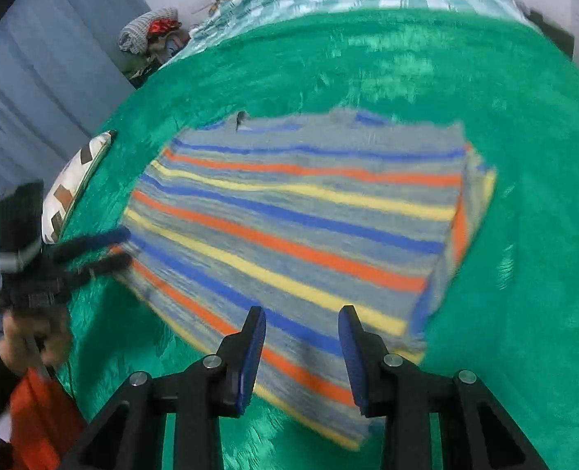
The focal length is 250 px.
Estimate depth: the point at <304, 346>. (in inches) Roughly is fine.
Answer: ~6 inches
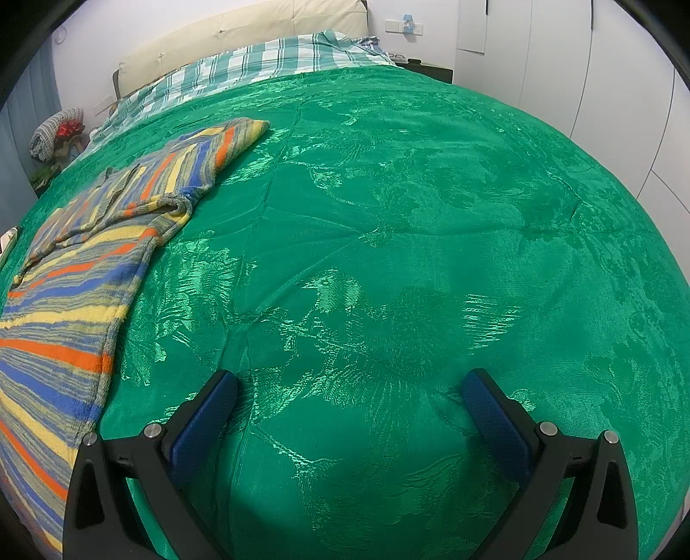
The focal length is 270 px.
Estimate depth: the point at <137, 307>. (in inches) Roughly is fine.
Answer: ~5 inches
